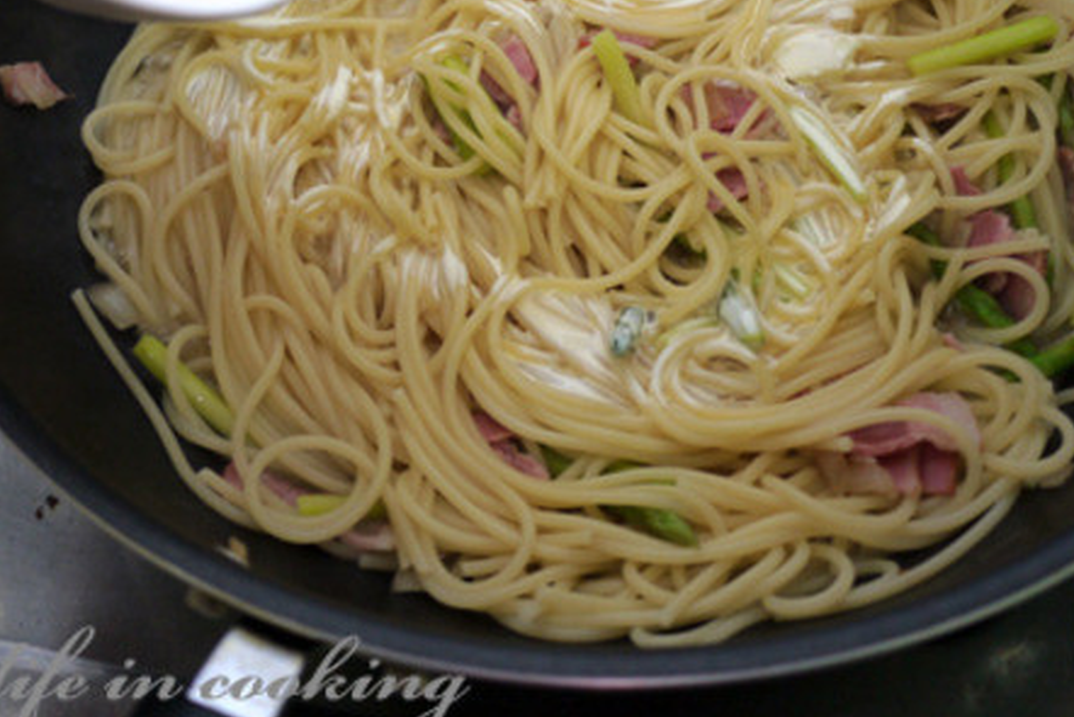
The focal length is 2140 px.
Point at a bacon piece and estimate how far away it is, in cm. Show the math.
Pixel: (905, 450)
Edges: (827, 482), (978, 421)
Size in pixels = √((978 − 827)² + (482 − 421)²) = 163 px
Actual size ≈ 3.4 cm
Depth = focal length × actual size ÷ size in pixels = 2140 × 3.4 ÷ 163 = 44.6 cm
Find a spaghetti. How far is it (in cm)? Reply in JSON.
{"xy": [635, 207], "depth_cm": 49.7}
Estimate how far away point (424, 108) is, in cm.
51.4
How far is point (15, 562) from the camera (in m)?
0.47
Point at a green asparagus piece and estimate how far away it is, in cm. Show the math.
Pixel: (985, 44)
Edges: (907, 69), (1058, 23)
Size in pixels = √((1058 − 907)² + (69 − 23)²) = 158 px
Actual size ≈ 3.7 cm
Depth = focal length × actual size ÷ size in pixels = 2140 × 3.7 ÷ 158 = 50.1 cm
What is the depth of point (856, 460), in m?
0.45
